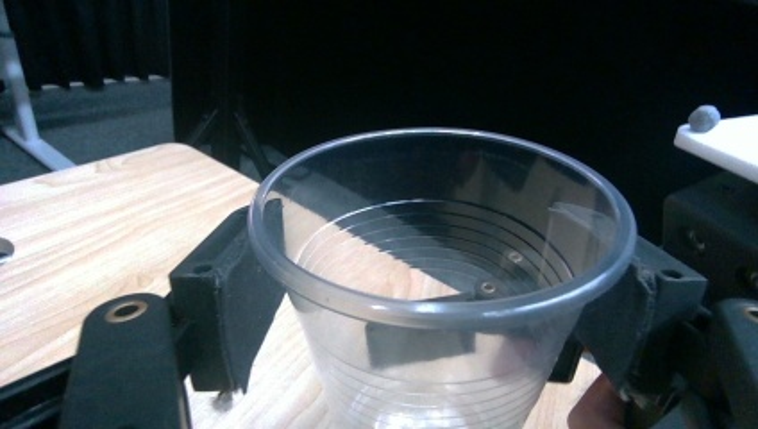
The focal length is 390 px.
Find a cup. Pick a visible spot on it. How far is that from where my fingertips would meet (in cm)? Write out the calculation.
Where the fingertips would meet: pixel (411, 240), depth ≈ 11.4 cm
Cup: pixel (444, 236), depth ≈ 14.2 cm
Ahead = object depth - fingertip depth = 14.2 - 11.4 = 2.8 cm
Right of the fingertips ≈ 1.4 cm
Down from the fingertips ≈ 0.0 cm
Straight-line distance = √(ahead² + right² + down²) = √(2.8² + 1.4² + 0.0²) = 3.1 cm
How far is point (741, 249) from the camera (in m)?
0.111
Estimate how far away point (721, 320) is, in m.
0.064
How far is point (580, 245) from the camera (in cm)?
8.9
